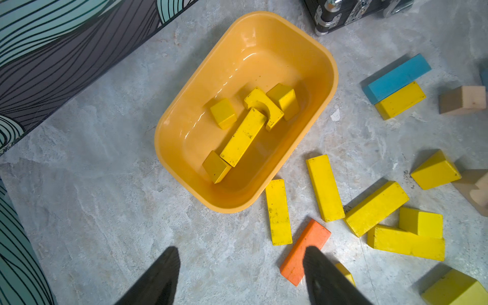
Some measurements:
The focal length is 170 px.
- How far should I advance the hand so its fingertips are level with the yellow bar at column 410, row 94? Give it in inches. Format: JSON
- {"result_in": 8.0}
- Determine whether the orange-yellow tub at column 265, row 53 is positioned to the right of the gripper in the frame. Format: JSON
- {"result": true}
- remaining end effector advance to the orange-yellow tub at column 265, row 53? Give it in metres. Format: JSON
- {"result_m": 0.268}
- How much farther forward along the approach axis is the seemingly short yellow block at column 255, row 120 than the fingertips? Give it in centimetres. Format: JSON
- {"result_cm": 19.7}
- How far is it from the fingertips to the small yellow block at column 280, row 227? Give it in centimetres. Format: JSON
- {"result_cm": 17.6}
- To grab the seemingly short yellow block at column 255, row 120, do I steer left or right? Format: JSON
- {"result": "right"}
